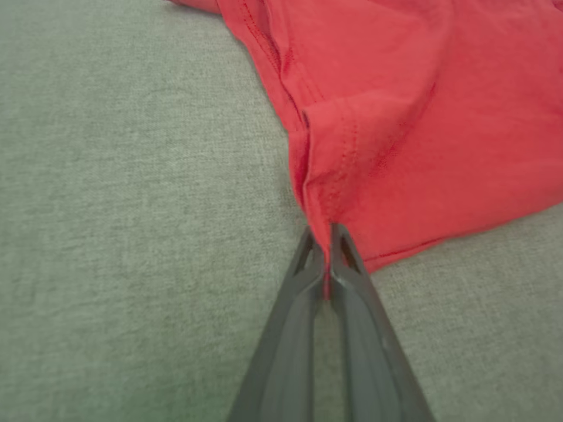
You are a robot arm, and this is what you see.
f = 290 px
Of point (248, 262) and point (322, 25), the one nearer the lens is point (248, 262).
Comparing point (466, 104) with point (373, 93), the object at greater depth is point (466, 104).
From the viewpoint of this photo, point (281, 149) is 12.8 cm away.
Between point (71, 323) and point (397, 147), the one closer to the camera is point (71, 323).
The actual distance between point (248, 262) and point (71, 323) is close to 5.6 cm.
